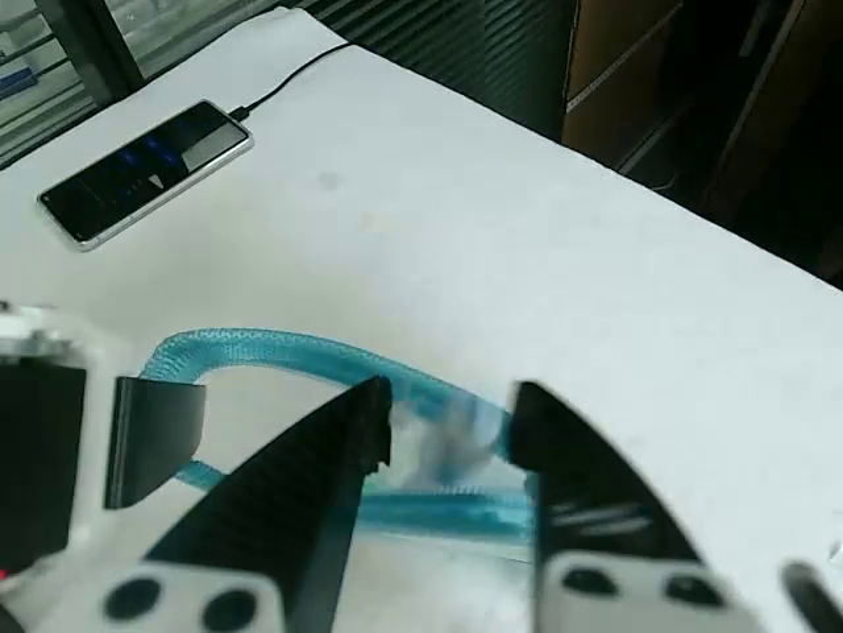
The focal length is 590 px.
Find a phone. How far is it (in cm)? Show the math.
Position in the image: (145, 173)
Edges: (58, 222), (234, 121)
Span in the image = sqrt((234 - 58)^2 + (222 - 121)^2) = 203 px
Physical span ≈ 15.8 cm
Depth = focal length * physical span / span in the image = 590 * 15.8 / 203 = 45.9 cm
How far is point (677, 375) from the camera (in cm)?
36.3
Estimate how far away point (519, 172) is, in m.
0.464
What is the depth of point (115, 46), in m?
0.520
